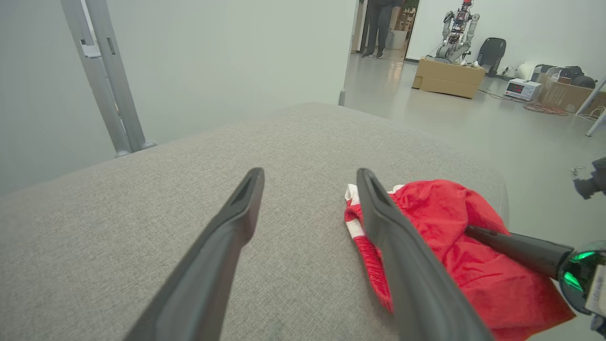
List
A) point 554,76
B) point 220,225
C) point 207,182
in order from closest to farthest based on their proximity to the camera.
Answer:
point 220,225 → point 207,182 → point 554,76

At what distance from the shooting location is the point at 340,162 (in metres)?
0.356

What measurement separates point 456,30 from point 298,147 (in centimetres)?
358.5

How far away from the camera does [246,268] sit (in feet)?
0.639

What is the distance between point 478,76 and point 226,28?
3.040 meters

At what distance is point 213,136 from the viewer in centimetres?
42.2

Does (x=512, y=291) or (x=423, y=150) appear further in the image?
(x=423, y=150)

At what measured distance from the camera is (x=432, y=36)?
3.300 m

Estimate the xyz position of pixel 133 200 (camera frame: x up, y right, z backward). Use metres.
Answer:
(-0.041, -0.188, -0.252)

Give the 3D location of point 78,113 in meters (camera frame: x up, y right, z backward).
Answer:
(0.111, -0.502, -0.497)

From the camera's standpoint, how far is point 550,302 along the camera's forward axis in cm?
17.2

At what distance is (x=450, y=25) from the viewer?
2907 mm

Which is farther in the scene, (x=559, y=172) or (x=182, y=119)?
(x=559, y=172)

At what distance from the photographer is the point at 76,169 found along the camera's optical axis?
0.528 m

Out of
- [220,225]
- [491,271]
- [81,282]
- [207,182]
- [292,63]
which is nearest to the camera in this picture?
[220,225]

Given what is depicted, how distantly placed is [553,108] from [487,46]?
1.249 metres

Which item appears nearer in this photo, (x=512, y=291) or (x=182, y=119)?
(x=512, y=291)

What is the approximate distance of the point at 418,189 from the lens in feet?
0.811

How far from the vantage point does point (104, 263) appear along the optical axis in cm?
18.6

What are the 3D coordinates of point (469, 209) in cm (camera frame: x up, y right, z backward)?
(-4.9, 17.9, -24.3)

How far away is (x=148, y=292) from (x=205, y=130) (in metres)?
0.657

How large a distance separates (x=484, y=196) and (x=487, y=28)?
13.392ft

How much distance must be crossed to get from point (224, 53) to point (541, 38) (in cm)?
413.8
